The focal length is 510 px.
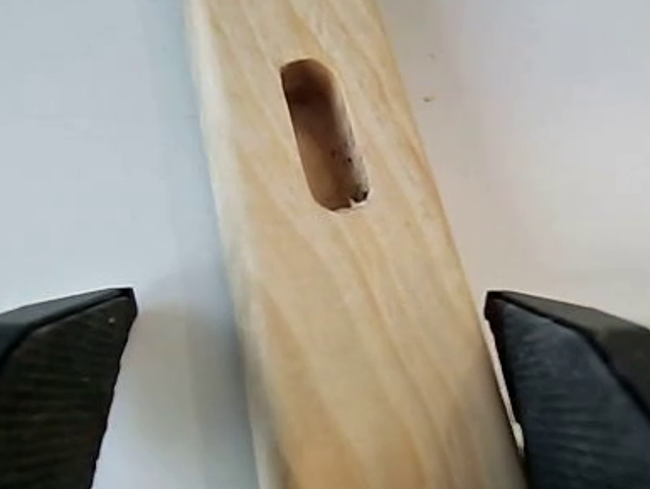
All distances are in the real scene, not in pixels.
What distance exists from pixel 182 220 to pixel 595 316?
7.8 centimetres

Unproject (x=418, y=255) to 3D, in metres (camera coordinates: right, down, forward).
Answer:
(0.016, 0.002, 0.088)

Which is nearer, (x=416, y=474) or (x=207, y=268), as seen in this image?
(x=416, y=474)

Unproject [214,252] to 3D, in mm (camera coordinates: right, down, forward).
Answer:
(-23, 2, 106)

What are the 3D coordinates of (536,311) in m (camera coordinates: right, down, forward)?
(0.033, 0.011, 0.081)

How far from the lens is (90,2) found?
0.398 ft

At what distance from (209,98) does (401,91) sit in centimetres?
3.6

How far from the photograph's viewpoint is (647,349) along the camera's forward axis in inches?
2.57

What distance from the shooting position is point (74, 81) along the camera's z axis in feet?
0.374

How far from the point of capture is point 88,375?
0.081 m

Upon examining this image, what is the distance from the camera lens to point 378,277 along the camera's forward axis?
0.084 m

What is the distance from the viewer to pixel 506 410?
0.280 feet

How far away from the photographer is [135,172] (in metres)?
0.109

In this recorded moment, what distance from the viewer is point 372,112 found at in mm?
96

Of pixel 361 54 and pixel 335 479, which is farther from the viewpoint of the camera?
pixel 361 54

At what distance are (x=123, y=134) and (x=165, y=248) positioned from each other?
2.9cm

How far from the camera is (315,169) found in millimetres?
95

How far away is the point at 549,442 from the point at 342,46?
77mm

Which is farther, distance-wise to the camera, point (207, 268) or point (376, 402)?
point (207, 268)
